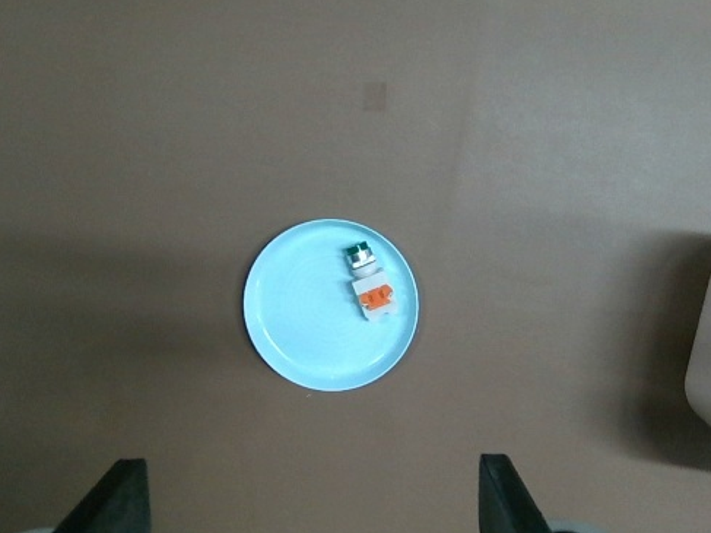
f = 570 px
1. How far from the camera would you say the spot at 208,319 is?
Roughly 24 in.
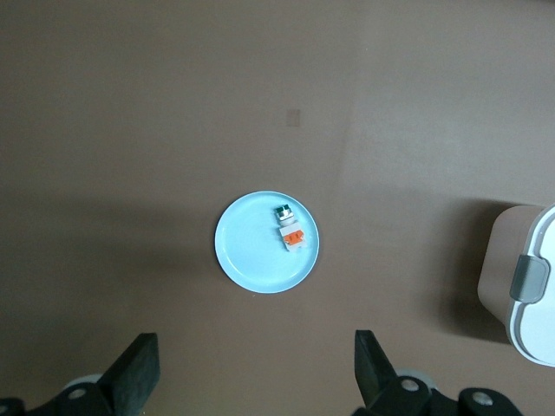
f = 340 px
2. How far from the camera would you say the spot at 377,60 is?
Roughly 22 in.
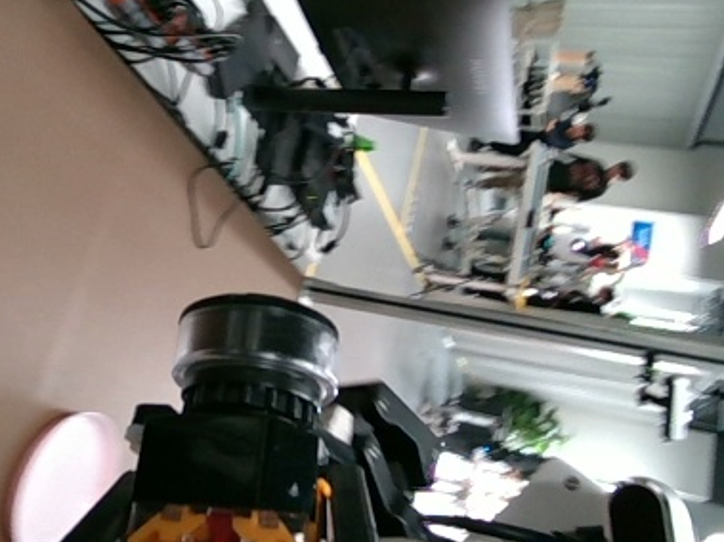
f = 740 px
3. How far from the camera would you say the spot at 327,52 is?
Roughly 45 in.
